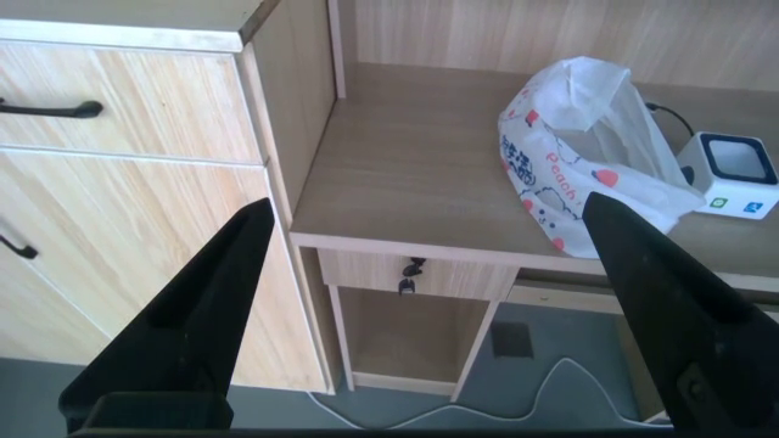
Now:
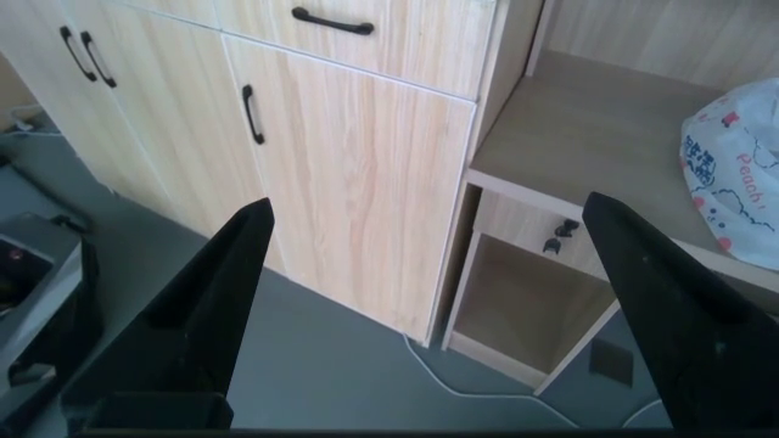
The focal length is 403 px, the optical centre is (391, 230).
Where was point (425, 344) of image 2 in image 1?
[331, 393]
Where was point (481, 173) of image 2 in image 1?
[306, 234]
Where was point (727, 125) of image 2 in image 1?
[530, 125]
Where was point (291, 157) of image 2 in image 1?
[83, 261]
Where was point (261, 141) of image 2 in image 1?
[32, 255]
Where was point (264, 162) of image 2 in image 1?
[51, 273]
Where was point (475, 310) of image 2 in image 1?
[370, 341]
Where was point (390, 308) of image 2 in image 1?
[277, 374]
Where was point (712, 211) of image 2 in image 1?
[541, 212]
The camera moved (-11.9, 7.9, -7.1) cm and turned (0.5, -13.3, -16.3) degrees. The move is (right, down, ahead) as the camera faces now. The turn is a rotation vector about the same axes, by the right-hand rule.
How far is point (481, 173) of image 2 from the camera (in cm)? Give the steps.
Same point in image 1: (306, 234)
Lens distortion: small
Corrected for the turn = (306, 234) rotated by (-0.5, 13.3, 16.3) degrees = (401, 227)
Parallax in x = 401 - 481 = -80 px
Pixels from centre = 401 - 391 = 10 px
Depth = (focal length * move right - pixels from centre * move ahead) / parallax = (403 * (-11.9) - 10 * (-7.1)) / (-80) = (-4795.7 - (-71)) / (-80) = -4724.7 / (-80) = 59.1 cm
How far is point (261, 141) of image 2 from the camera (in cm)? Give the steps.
Same point in image 1: (32, 255)
Lens distortion: small
Corrected for the turn = (32, 255) rotated by (-0.5, 13.3, 16.3) degrees = (178, 180)
Parallax in x = 178 - 261 = -83 px
Pixels from centre = 178 - 391 = -213 px
Depth = (focal length * move right - pixels from centre * move ahead) / parallax = (403 * (-11.9) - (-213) * (-7.1)) / (-83) = (-4795.7 - 1512.3) / (-83) = -6308 / (-83) = 76.0 cm
